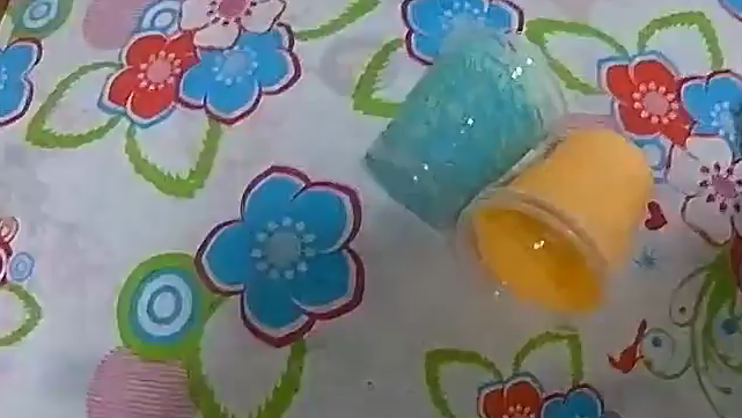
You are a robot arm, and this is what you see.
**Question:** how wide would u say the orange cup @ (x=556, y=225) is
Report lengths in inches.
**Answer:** 2.4

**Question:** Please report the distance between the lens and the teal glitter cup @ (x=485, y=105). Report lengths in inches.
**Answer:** 12.7

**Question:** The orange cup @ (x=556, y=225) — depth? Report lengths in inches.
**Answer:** 11.5

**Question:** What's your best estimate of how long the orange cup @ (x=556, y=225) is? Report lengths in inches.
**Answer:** 3.6

